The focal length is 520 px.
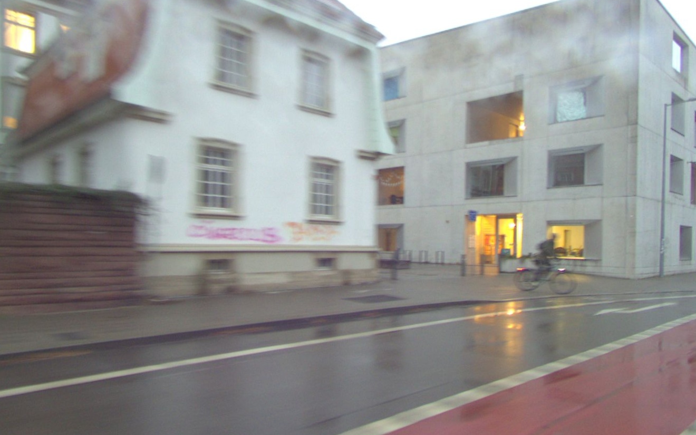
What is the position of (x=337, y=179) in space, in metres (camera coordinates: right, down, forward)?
(-0.36, -1.17, 16.76)

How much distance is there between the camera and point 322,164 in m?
16.5

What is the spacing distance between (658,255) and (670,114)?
268 inches

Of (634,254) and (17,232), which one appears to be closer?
(17,232)

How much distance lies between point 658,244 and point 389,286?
18.1m

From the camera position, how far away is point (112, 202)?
407 inches

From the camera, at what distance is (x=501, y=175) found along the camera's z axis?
1404 inches

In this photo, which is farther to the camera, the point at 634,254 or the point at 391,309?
the point at 634,254

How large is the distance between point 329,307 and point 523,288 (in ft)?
29.7

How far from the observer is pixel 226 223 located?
538 inches

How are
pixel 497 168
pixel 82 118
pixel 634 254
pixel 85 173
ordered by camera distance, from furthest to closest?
pixel 497 168 → pixel 634 254 → pixel 85 173 → pixel 82 118

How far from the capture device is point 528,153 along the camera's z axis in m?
29.6

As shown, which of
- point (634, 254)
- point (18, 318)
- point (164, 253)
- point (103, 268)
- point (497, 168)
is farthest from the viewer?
point (497, 168)

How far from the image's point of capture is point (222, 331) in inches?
353

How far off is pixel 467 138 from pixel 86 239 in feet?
84.7

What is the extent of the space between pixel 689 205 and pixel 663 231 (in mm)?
5494

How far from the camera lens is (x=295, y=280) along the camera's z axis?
15.2 m

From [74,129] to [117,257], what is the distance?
5849 mm

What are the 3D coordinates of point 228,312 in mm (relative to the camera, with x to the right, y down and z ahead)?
(-2421, 1854, 10316)

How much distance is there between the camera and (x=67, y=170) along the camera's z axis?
1502cm

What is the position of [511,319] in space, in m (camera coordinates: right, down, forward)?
(3.34, 2.04, 11.00)

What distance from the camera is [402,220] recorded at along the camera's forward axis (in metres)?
35.3

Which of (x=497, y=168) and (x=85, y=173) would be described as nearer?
(x=85, y=173)
